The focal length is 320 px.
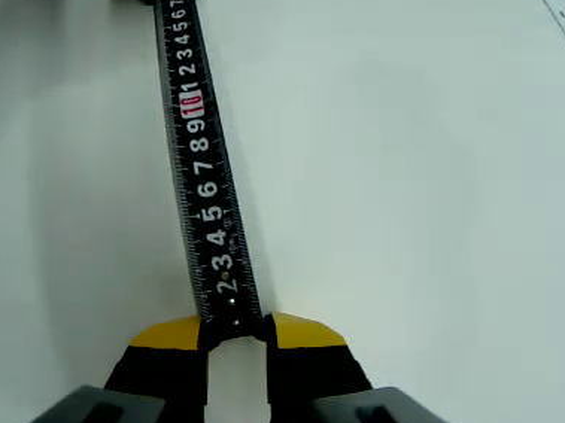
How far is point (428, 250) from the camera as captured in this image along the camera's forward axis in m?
0.14

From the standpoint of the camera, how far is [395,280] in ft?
0.46

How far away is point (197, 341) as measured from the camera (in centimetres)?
8.9

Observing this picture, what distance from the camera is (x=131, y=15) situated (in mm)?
145

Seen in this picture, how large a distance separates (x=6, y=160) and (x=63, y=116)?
47mm

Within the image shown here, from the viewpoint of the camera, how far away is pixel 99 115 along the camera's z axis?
5.37 inches

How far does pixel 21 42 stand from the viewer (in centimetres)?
13.7

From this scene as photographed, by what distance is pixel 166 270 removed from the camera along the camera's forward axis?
13.1 centimetres

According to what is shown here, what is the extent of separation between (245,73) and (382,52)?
0.08 metres

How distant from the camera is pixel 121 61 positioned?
5.55 inches

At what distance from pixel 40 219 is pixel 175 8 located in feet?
0.43

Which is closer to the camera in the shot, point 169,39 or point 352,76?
point 169,39

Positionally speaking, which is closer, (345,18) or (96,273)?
(96,273)

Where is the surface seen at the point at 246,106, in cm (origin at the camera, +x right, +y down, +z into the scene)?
(-1.7, -5.0, 14.3)

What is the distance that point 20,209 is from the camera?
0.413ft

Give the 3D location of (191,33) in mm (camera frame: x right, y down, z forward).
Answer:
(-41, -83, 126)

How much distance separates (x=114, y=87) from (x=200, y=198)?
86 millimetres

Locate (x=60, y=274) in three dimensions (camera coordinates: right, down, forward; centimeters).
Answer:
(-10.6, 3.5, 12.5)

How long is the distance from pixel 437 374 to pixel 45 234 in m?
0.21

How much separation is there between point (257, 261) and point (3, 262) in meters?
0.14

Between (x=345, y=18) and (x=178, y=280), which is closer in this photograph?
(x=178, y=280)
